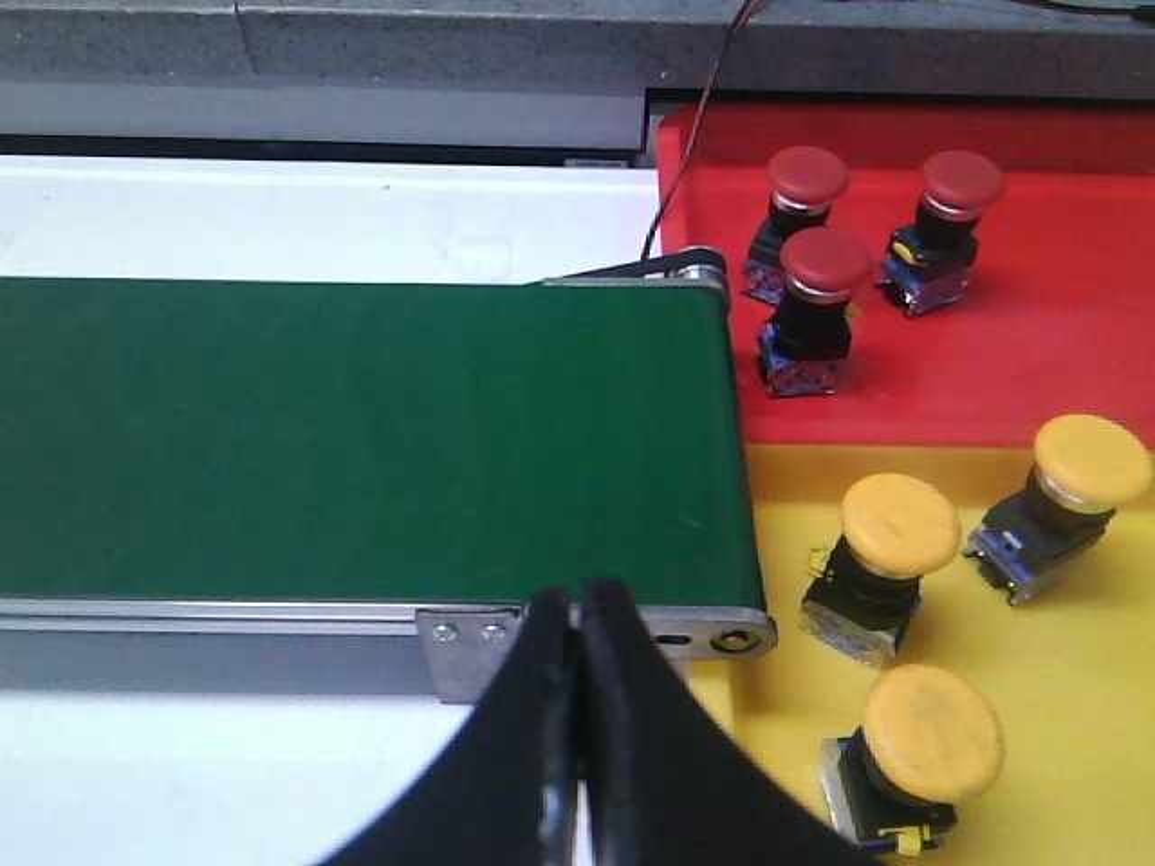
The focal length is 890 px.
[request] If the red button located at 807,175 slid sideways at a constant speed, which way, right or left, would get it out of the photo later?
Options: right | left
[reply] left
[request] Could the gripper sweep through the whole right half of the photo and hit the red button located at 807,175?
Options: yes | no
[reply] yes
